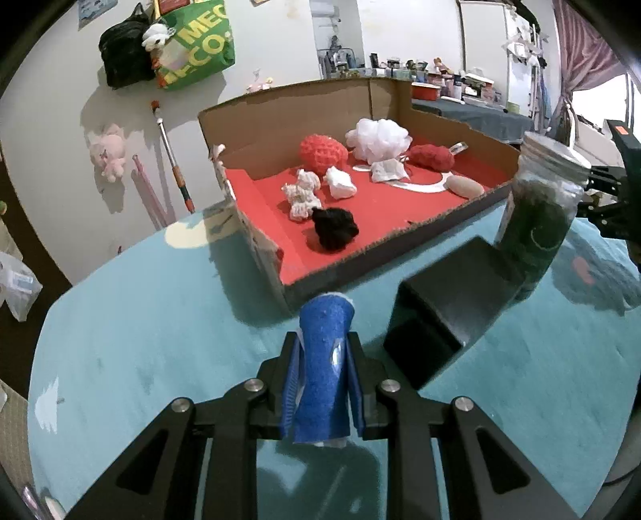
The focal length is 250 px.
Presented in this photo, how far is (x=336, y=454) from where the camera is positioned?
108 mm

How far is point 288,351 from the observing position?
0.327 feet

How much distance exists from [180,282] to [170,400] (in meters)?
0.121

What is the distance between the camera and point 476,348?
13.9 cm

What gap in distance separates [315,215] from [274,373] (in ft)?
0.487

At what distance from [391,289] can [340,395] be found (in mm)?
107

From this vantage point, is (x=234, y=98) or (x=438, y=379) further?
(x=234, y=98)

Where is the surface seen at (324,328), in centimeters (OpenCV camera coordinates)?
(0.2, 2.3, 11.2)

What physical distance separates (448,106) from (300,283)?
3.456ft

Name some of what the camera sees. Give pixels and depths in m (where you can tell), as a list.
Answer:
- red knit ball [322,154]: 0.286 m
- blue sponge [323,360]: 0.104 m
- white mesh puff [378,138]
- teal tablecloth [160,340]: 0.173 m
- cardboard box [288,108]: 0.294 m
- black tuft [334,228]: 0.199 m

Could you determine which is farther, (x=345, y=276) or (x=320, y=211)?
(x=320, y=211)

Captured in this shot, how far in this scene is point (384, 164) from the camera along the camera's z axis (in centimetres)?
29.3

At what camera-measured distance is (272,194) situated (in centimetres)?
30.7

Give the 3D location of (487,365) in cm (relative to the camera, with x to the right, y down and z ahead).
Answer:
(11.0, 5.8, 12.8)

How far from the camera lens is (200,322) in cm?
18.2

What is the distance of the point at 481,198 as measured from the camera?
19.2cm

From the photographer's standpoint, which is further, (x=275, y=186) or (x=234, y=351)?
(x=275, y=186)

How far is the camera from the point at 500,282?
9.6 cm
